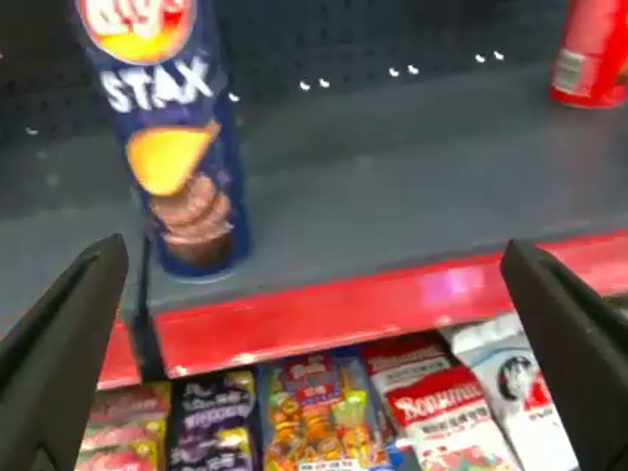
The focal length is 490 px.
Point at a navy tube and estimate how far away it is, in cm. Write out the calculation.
Location: (171, 141)
Edge pixels: (121, 141), (233, 120)
Apparent size = √((233 − 121)² + (141 − 120)²) = 114 px
True size ≈ 6.1 cm
Depth = focal length × true size ÷ apparent size = 490 × 6.1 ÷ 114 = 26.2 cm
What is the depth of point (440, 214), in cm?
34.2
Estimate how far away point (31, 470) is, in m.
0.074
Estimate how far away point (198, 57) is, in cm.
23.5
